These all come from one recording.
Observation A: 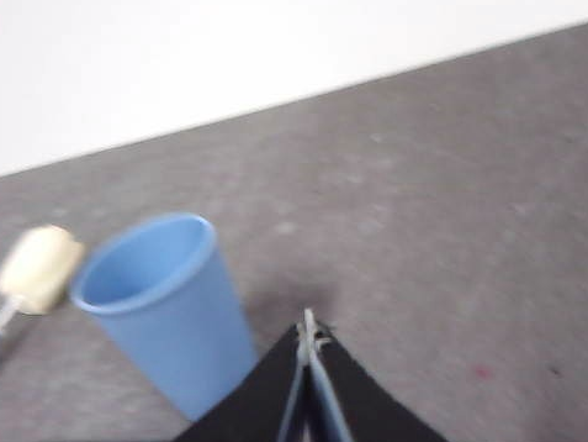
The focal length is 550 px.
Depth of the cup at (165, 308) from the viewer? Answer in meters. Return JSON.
{"estimate_m": 0.283}
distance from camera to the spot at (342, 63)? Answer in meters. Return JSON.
{"estimate_m": 0.729}
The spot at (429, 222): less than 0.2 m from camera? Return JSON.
{"estimate": false}
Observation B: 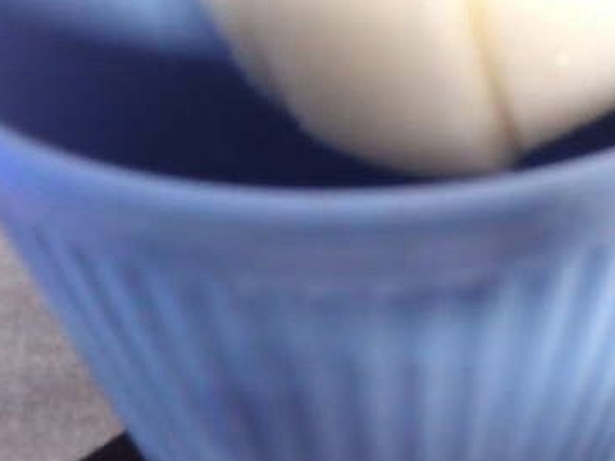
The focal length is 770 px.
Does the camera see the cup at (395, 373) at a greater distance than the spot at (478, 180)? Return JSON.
{"estimate": false}
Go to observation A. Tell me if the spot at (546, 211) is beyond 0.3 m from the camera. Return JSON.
{"estimate": true}
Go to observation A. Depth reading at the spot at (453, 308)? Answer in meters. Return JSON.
{"estimate_m": 0.352}
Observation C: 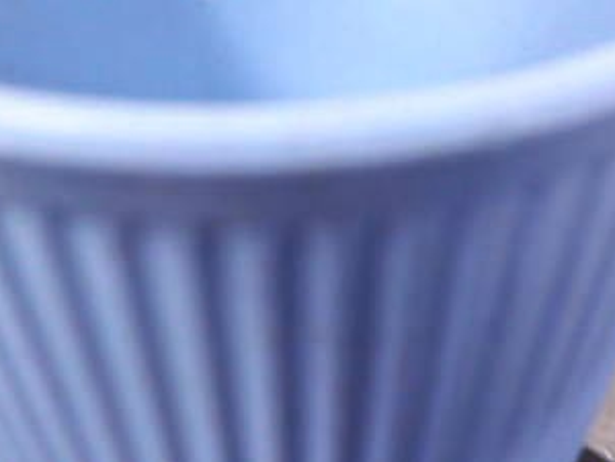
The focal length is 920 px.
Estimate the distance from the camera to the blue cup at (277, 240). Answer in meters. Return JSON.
{"estimate_m": 0.049}
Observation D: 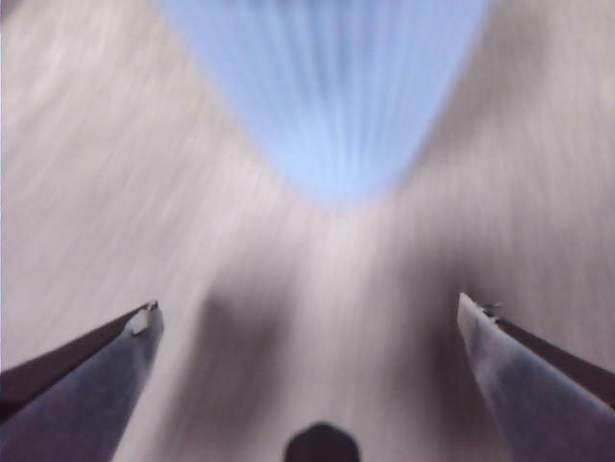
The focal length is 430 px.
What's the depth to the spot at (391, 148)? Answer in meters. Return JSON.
{"estimate_m": 0.119}
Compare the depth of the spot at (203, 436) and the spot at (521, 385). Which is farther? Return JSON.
{"estimate": "spot at (203, 436)"}
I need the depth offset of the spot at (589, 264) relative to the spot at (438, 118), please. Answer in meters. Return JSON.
{"estimate_m": -0.026}
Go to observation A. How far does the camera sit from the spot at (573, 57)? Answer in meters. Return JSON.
{"estimate_m": 0.597}
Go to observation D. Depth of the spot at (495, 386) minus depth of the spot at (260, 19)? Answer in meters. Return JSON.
{"estimate_m": 0.049}
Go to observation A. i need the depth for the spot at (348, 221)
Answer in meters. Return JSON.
{"estimate_m": 0.478}
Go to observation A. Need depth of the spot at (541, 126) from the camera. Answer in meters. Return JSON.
{"estimate_m": 0.498}
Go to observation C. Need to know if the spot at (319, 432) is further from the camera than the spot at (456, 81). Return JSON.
{"estimate": false}
